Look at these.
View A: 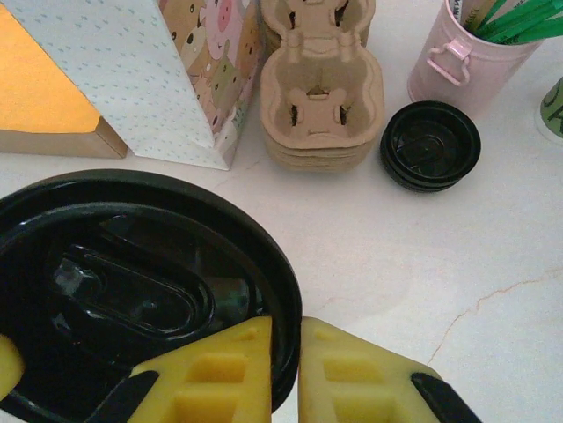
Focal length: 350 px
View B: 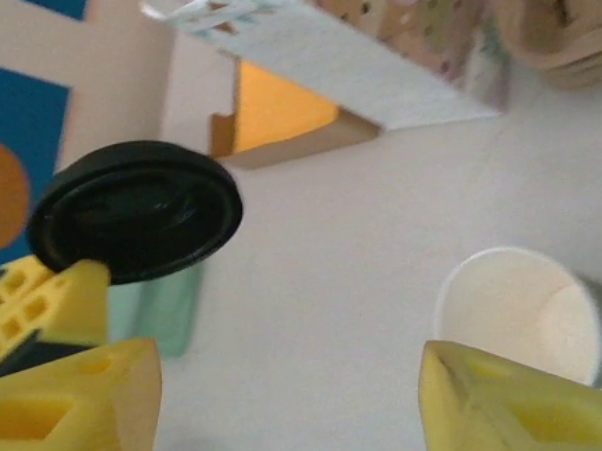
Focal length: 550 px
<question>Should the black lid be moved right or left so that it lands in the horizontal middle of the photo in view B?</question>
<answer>Right</answer>
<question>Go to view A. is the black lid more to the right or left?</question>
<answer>Right</answer>
